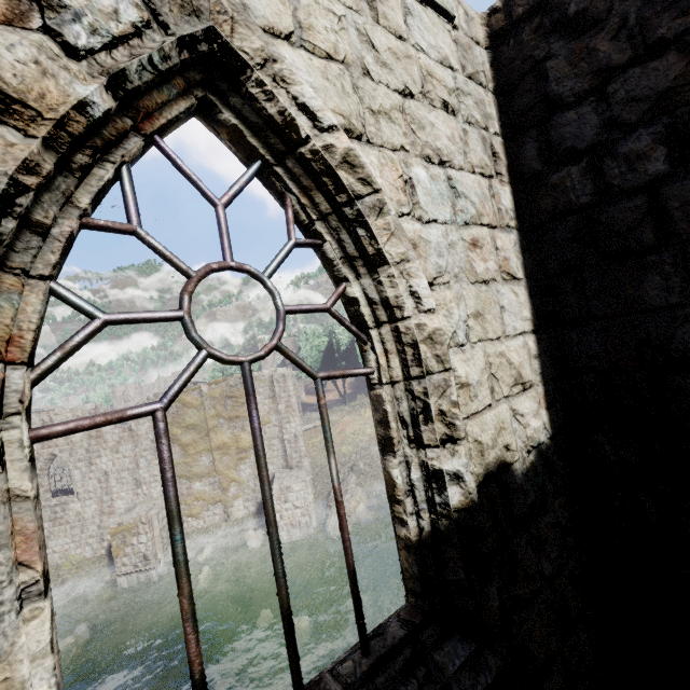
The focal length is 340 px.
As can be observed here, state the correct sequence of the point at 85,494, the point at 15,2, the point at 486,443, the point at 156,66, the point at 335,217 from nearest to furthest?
the point at 15,2 → the point at 156,66 → the point at 335,217 → the point at 486,443 → the point at 85,494

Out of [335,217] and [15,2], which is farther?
[335,217]

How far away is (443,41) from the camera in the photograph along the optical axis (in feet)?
8.59

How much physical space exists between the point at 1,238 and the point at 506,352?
261cm

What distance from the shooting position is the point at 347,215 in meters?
1.80

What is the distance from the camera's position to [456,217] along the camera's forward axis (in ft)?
7.70

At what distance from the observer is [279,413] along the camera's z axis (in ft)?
80.2

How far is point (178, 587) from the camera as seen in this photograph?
1266 mm

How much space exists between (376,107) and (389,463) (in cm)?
207

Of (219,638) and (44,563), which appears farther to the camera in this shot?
(219,638)

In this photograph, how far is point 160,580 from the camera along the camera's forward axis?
63.5 ft

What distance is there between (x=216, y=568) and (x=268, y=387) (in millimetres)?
11108

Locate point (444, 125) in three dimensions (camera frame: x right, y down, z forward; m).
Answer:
(0.71, -1.55, 2.44)

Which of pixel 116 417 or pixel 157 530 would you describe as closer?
pixel 116 417

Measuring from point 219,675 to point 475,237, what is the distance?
18041 mm

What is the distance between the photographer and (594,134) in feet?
8.33

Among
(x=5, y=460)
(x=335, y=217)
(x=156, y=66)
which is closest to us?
(x=5, y=460)

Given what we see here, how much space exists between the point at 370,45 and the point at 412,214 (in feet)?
3.45

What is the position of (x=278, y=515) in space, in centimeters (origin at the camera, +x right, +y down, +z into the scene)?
(-398, 1025, 2069)

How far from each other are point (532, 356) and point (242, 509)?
25.2 m

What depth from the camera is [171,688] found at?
43.2ft

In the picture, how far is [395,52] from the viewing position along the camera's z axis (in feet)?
7.30

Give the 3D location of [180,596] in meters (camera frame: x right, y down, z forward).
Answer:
(-0.60, 0.92, 1.26)
